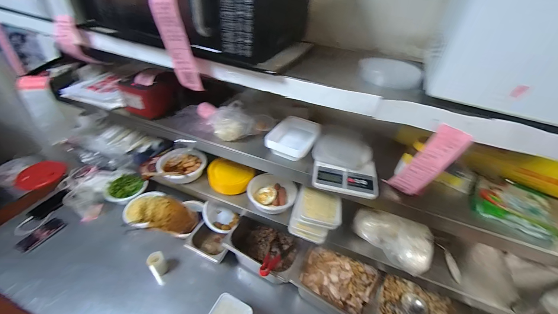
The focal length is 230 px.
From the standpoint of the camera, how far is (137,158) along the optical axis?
2.973 ft

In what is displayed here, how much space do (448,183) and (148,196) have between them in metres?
1.094

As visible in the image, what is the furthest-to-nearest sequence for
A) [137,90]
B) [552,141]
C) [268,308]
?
[268,308] > [137,90] > [552,141]

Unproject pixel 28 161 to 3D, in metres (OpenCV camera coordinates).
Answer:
(-1.880, 0.032, 1.758)

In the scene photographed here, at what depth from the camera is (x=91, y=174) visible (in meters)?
1.062

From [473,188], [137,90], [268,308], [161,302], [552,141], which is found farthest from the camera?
[268,308]

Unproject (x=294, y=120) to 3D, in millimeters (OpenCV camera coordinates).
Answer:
(49, -115, 740)

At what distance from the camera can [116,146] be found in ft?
3.183

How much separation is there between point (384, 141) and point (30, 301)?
1.163m

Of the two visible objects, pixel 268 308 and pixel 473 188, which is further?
pixel 268 308

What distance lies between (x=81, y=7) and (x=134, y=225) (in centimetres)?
72.0

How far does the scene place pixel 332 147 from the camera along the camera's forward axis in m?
0.648

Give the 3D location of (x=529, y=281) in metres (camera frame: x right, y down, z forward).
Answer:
(0.881, 0.437, 0.825)

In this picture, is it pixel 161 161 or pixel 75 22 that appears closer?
pixel 75 22

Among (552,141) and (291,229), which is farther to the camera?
(291,229)

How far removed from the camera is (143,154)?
2.988 ft

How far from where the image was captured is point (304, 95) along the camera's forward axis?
48.8cm

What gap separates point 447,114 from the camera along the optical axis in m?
0.406

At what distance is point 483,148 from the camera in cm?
63.1

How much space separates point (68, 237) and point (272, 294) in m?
0.800

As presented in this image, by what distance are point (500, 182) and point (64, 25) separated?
3.902ft

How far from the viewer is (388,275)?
867 millimetres

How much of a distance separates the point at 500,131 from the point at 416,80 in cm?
16.6
